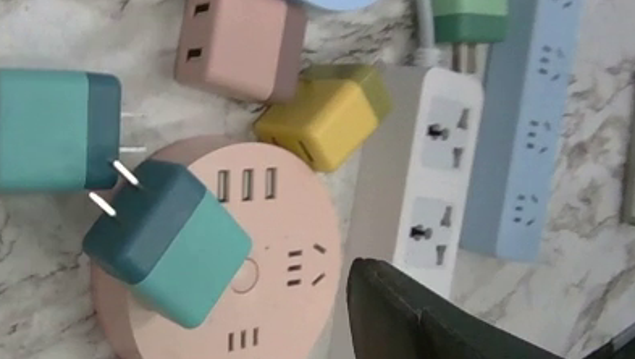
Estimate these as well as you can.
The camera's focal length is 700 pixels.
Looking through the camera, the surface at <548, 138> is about 42.8 centimeters away.
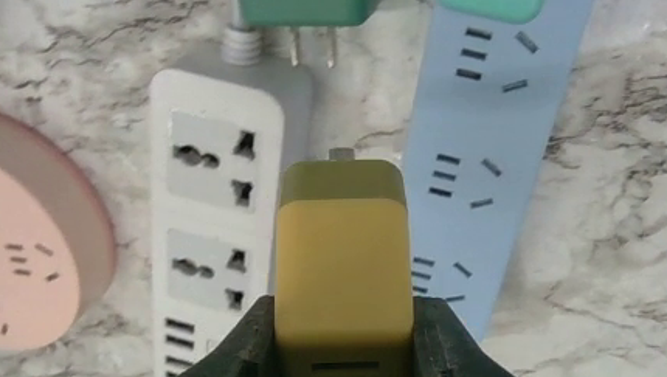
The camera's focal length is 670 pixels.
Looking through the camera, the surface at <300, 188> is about 13.9 centimeters away.
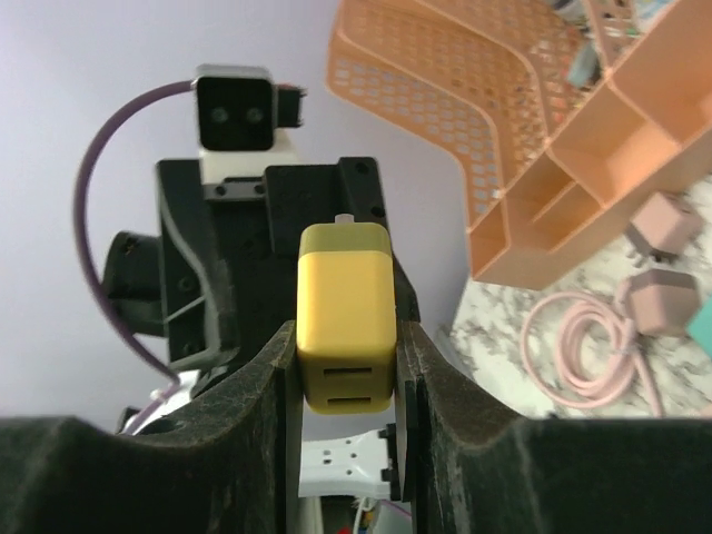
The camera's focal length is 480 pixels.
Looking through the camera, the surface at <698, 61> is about 33.9 centimeters away.
